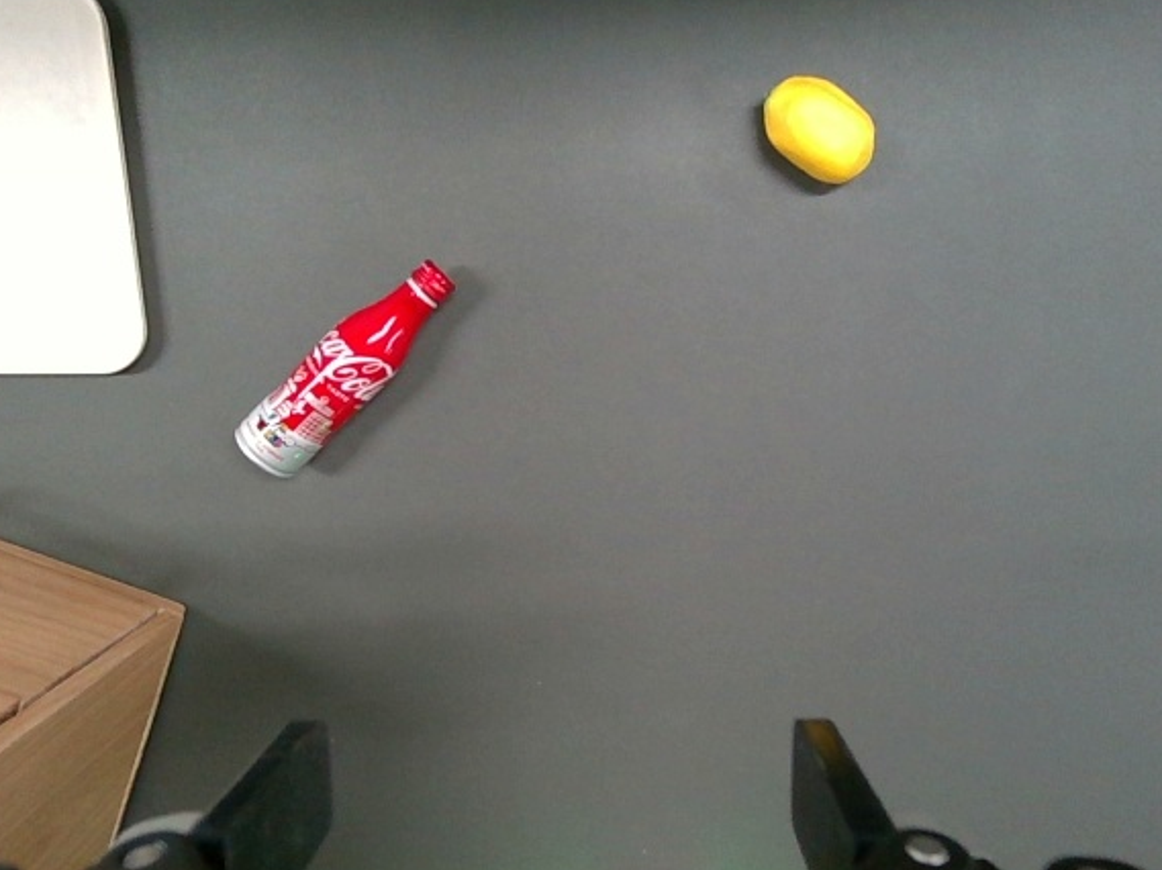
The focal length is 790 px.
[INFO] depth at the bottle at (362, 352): 53.6 centimeters.
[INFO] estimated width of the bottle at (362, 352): 5.2 centimeters.
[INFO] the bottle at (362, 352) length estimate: 19.2 centimeters.
